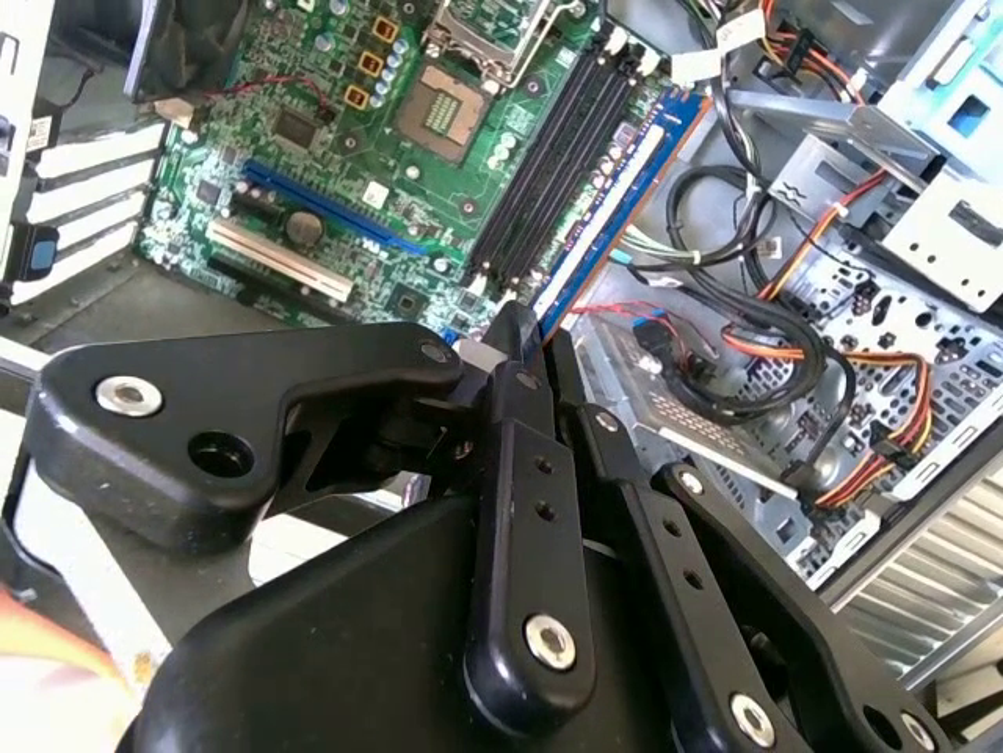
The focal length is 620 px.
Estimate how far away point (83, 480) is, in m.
0.068
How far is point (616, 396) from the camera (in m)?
0.317
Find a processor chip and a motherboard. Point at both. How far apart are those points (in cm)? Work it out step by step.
Processor chip: pixel (441, 116), depth ≈ 34.3 cm
Motherboard: pixel (378, 173), depth ≈ 35.5 cm
Difference across the image ≈ 4.6 cm
Depth difference = 35.5 - 34.3 = 1.2 cm
Distance = √(difference across the image² + depth difference²) = √(4.6² + 1.2²) = 4.8 cm
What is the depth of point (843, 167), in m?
0.328
